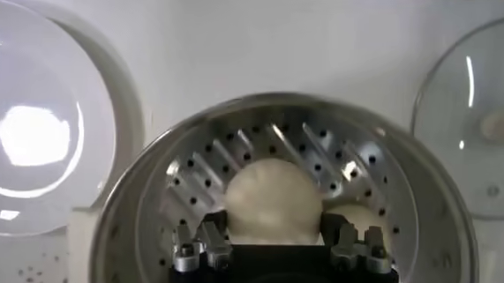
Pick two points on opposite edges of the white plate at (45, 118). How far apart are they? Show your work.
True span ≈ 30.2 cm
Opposite edges: (44, 18), (44, 231)
Apparent span = 231 − 18 = 213 px
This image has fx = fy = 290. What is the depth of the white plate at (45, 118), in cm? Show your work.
Distance = focal length × true span ÷ apparent span = 290 × 30.2 ÷ 213 = 41.1 cm
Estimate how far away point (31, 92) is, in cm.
40.2
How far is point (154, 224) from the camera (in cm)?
29.0
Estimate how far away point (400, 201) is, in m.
0.283
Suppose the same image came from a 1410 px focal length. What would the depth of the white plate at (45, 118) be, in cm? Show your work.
Distance = focal length × true span ÷ apparent span = 1410 × 30.2 ÷ 213 = 199.9 cm
